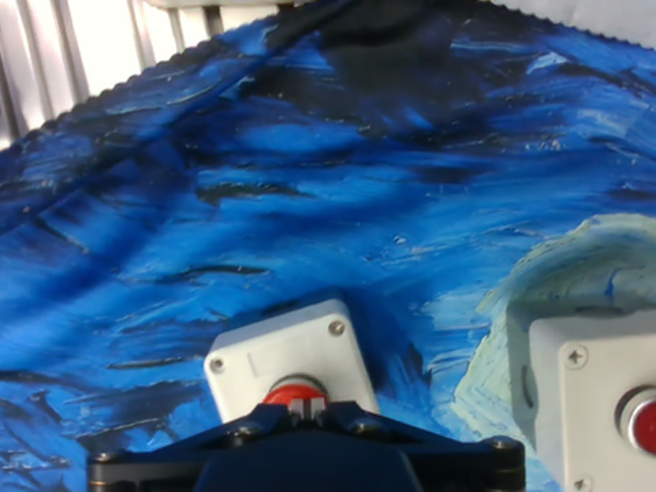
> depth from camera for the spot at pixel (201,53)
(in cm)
30.6
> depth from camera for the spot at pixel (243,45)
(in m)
0.310
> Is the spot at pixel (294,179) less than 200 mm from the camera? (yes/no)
No
